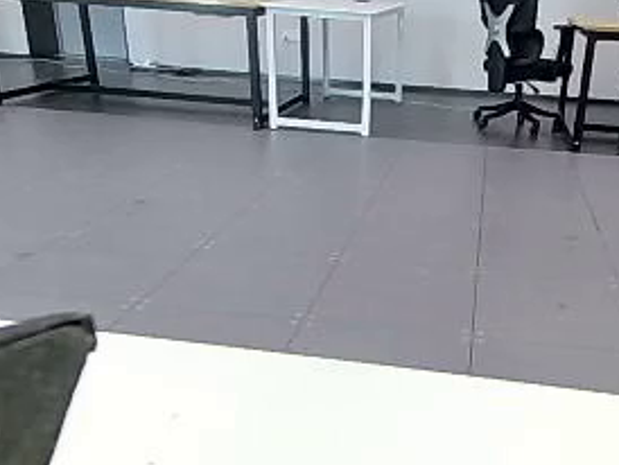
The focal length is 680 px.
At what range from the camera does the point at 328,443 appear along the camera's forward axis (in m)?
0.31

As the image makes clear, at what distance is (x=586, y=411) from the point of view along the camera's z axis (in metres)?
0.31

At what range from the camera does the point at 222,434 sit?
321 mm

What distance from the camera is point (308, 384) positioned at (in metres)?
0.35

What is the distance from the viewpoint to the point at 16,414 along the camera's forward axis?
0.09 m

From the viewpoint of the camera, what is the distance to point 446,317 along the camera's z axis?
1.49m

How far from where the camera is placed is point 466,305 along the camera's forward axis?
4.996ft

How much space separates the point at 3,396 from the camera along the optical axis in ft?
0.28
